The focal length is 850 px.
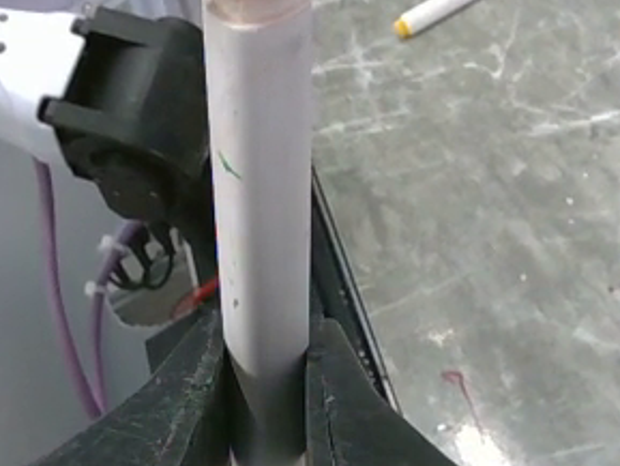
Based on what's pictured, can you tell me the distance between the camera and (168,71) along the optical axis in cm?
39.5

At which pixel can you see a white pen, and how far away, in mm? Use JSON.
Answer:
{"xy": [252, 172], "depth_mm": 105}

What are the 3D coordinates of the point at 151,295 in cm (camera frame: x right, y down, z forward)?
(-9.7, 3.8, 51.4)

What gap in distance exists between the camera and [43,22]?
0.399 m

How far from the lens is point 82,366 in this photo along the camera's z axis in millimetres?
521

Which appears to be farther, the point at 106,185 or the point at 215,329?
the point at 106,185

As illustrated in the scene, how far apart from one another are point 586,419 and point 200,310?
0.736 ft

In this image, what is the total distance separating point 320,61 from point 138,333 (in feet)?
0.677

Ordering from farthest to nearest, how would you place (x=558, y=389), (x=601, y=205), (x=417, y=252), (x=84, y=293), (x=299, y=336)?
(x=84, y=293), (x=417, y=252), (x=601, y=205), (x=558, y=389), (x=299, y=336)

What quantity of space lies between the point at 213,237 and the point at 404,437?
395mm

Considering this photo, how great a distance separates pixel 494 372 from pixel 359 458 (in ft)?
1.062

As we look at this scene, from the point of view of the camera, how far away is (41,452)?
0.509 metres

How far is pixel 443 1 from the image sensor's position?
0.503 metres

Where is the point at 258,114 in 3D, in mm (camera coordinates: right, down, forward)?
(-6, -14, 100)

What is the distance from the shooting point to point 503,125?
17.85 inches

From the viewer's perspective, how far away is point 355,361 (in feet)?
0.394

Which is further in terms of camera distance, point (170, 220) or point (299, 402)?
point (170, 220)

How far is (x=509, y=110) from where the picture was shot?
17.96 inches
